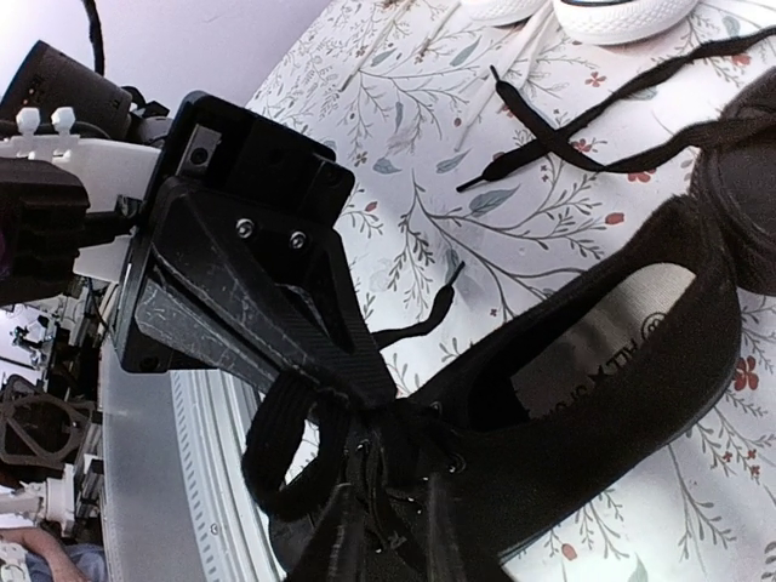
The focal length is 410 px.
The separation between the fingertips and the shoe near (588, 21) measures 22.9 cm.
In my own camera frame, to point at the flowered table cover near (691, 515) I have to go down.
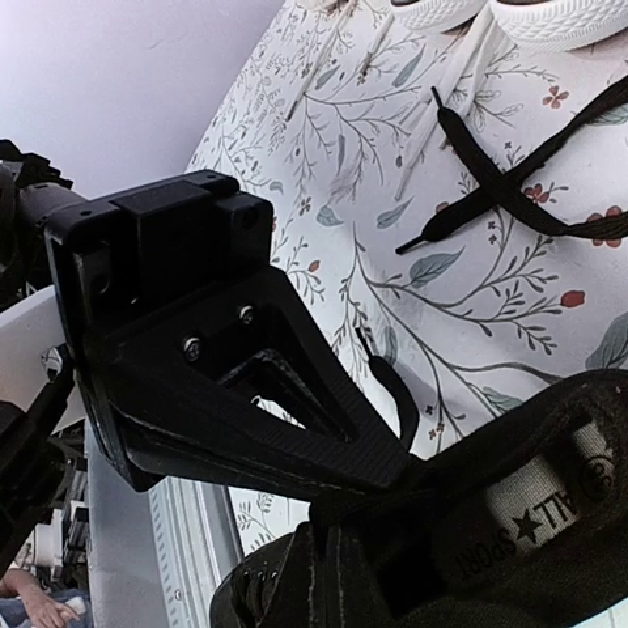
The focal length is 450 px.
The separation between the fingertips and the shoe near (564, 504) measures 7.0 cm.
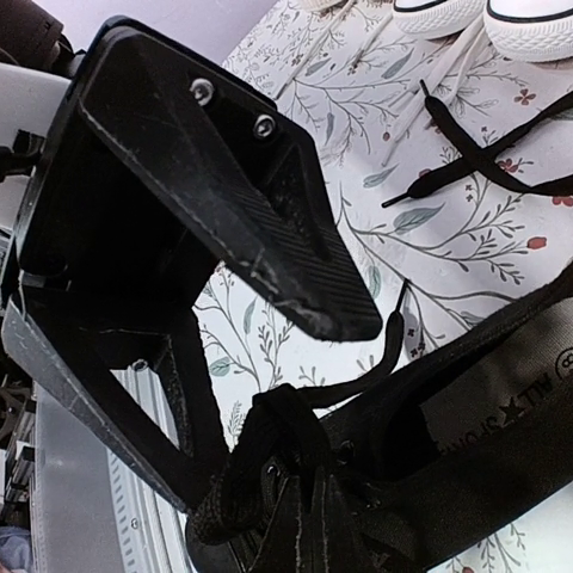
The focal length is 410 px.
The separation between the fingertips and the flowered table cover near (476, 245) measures 14.2 cm.
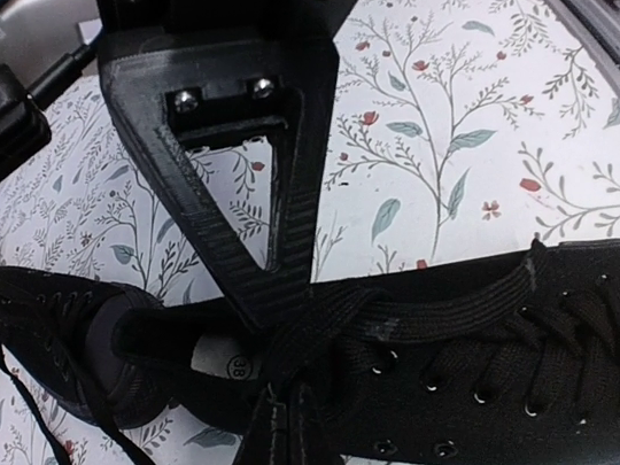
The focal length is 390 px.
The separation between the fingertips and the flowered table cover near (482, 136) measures 17.5 cm.
